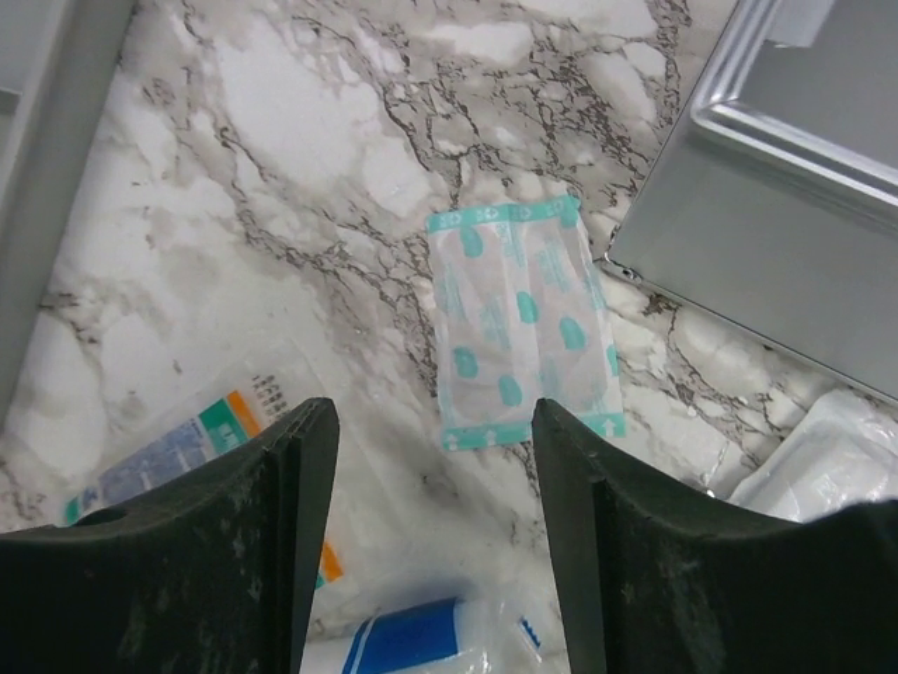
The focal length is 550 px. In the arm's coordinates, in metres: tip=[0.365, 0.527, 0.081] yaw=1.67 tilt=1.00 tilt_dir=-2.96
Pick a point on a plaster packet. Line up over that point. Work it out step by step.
Plaster packet: pixel (522, 312)
Spot straight below the gripper: (459, 412)
Error right in the image ≈ 0.025 m
Error up in the image ≈ 0.036 m
Image right, in the arm's axes = (cos(yaw), sin(yaw)) = (cos(1.67), sin(1.67)) = (-0.099, 0.995)
Image up, in the arm's axes = (-sin(yaw), cos(yaw)) = (-0.995, -0.099)
Move = error right × image right + error up × image up = 0.025 × (-0.099, 0.995) + 0.036 × (-0.995, -0.099) = (-0.038, 0.021) m
New position = tip + move = (0.365, 0.527) + (-0.038, 0.021) = (0.327, 0.548) m
Length of the move = √((-0.038)² + 0.021²) = 0.043 m
Lined up before moving (within 0.02 m)? 0.043 ≥ 0.02, so no
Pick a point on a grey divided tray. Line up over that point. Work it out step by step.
Grey divided tray: pixel (61, 45)
Spot straight below the gripper: (459, 412)
Error right in the image ≈ -0.142 m
Error up in the image ≈ 0.139 m
Image right, in the arm's axes = (cos(yaw), sin(yaw)) = (cos(1.67), sin(1.67)) = (-0.099, 0.995)
Image up, in the arm's axes = (-sin(yaw), cos(yaw)) = (-0.995, -0.099)
Move = error right × image right + error up × image up = -0.142 × (-0.099, 0.995) + 0.139 × (-0.995, -0.099) = (-0.124, -0.155) m
New position = tip + move = (0.365, 0.527) + (-0.124, -0.155) = (0.241, 0.372) m
Length of the move = √((-0.124)² + (-0.155)²) = 0.198 m
Lined up before moving (within 0.02 m)? 0.198 ≥ 0.02, so no
